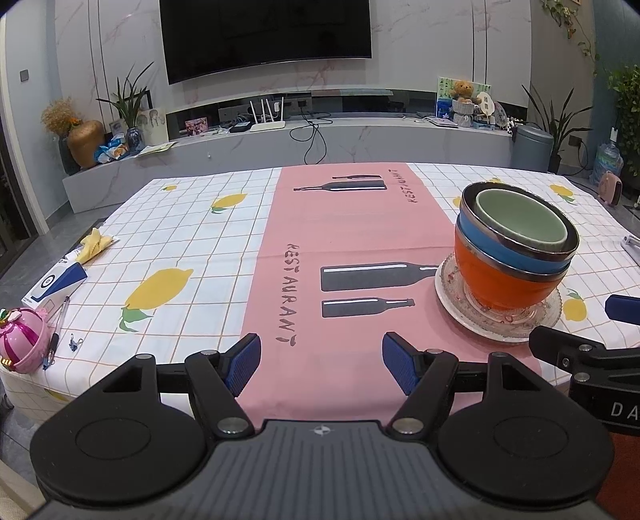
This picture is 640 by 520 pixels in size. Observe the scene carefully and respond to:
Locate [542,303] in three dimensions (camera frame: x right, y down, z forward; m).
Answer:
(0.239, 0.038, 0.255)

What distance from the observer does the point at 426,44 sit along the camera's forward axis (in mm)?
1321

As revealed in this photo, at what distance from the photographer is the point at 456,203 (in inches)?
19.05

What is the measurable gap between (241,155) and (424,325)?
4.992 ft

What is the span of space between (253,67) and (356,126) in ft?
2.365

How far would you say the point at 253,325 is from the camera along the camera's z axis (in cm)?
29.5

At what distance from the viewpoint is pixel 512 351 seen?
0.238 metres

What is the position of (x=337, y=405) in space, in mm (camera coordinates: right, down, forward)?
(14, 110, 222)

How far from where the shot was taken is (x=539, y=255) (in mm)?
186

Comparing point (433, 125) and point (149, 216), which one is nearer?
point (149, 216)

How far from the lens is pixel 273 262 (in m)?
0.376

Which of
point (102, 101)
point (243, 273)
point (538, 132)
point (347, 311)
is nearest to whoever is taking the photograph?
point (347, 311)

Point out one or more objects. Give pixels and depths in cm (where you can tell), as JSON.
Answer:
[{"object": "glass plate", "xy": [496, 324]}, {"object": "pink runner", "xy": [320, 232], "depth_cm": 42.6}, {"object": "green bowl", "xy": [520, 218], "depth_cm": 24.9}, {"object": "blue-white box", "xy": [54, 284]}, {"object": "pen", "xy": [55, 332]}, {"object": "pink toy", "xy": [20, 340]}]

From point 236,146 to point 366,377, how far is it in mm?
1556

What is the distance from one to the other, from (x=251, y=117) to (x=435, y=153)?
1091 millimetres

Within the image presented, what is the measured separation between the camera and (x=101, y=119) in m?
1.501

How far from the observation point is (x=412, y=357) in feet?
0.341

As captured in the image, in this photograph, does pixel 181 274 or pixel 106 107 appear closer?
pixel 181 274
